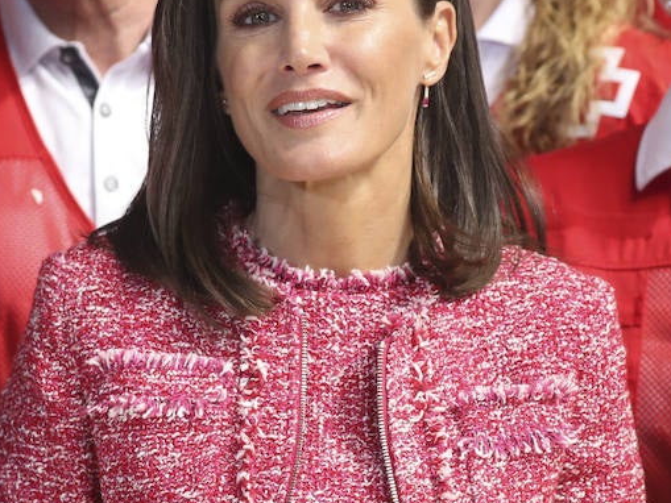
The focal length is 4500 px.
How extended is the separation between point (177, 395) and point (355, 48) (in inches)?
17.5

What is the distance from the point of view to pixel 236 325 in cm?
461

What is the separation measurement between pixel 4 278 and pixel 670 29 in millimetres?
2217

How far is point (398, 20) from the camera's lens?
480 centimetres

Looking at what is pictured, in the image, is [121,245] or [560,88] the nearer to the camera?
[121,245]

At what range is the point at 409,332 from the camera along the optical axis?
4585 millimetres

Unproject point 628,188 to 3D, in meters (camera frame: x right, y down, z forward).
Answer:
(0.39, -0.08, 5.96)

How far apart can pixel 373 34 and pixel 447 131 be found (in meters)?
0.29

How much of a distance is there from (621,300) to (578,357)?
1100 millimetres

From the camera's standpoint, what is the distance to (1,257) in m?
5.96

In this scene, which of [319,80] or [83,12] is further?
[83,12]

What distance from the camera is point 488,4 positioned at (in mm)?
7311

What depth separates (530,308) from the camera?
471 centimetres

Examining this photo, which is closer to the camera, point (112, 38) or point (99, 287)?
point (99, 287)

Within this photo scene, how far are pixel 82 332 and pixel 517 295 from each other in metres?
0.48

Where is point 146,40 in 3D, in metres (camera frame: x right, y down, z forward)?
(-0.28, -0.31, 6.64)

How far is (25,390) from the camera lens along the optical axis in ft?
15.1

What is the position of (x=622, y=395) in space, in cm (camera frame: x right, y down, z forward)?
(30, 15, 475)

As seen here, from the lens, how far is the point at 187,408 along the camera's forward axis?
14.8 ft

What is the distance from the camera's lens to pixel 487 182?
4988mm

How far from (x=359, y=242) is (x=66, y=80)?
170 cm
